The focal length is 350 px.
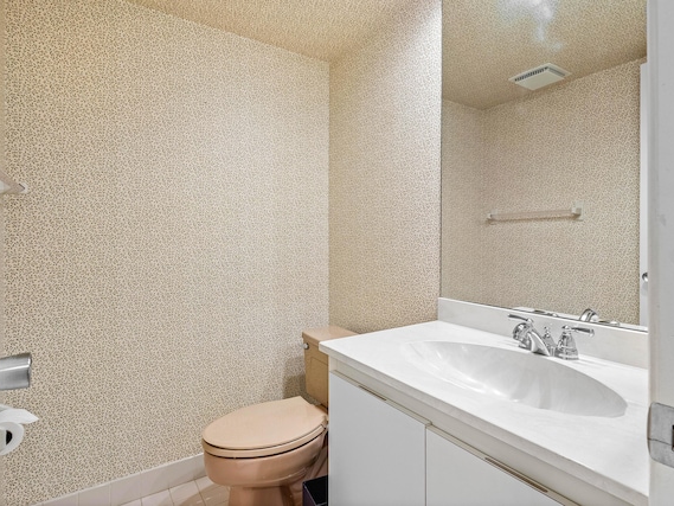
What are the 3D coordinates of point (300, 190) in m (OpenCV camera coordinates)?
(-0.22, -0.37, 2.04)

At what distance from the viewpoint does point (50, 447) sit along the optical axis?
143cm

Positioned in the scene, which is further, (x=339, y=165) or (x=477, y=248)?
(x=339, y=165)

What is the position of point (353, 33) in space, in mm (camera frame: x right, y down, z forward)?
(86, -1152, 1836)

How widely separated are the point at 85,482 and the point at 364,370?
56.2 inches

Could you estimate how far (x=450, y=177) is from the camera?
1.48 meters

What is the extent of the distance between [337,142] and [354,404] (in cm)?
150

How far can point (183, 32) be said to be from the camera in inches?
66.9

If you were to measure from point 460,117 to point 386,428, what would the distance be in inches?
47.5

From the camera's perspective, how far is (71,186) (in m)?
1.47

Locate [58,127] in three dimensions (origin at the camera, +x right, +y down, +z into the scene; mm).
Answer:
(-1174, -529, 1444)

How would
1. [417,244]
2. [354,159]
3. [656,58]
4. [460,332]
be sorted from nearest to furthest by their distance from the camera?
[656,58] < [460,332] < [417,244] < [354,159]

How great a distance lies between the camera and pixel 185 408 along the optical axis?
171cm

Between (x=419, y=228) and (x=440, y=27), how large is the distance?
86 cm

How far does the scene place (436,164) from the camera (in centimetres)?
151

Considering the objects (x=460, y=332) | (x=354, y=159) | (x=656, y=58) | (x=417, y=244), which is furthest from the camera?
(x=354, y=159)

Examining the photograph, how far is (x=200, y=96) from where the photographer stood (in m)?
1.74

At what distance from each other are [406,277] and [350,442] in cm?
77

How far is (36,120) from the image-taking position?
1403 mm

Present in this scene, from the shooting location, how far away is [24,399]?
4.54 ft

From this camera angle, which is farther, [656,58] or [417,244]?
[417,244]

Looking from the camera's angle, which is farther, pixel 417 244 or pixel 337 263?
pixel 337 263

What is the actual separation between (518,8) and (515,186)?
632 millimetres
